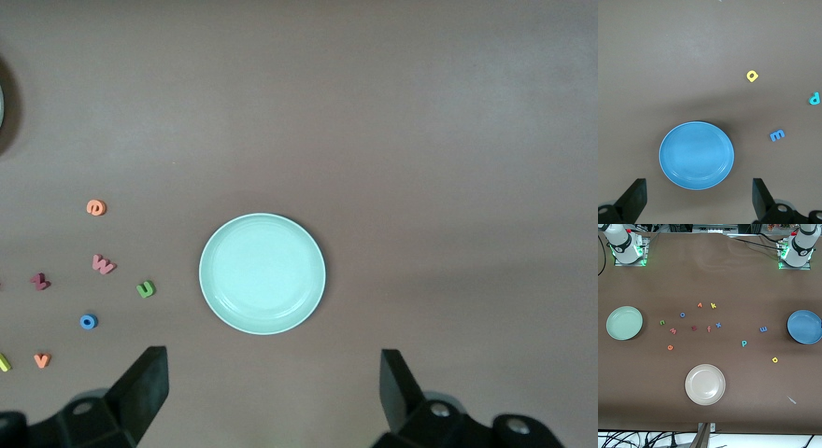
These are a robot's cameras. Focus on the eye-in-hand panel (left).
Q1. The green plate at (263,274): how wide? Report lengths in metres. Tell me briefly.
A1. Approximately 0.201 meters.

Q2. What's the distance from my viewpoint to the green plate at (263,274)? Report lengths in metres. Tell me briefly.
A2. Depth: 0.589 meters.

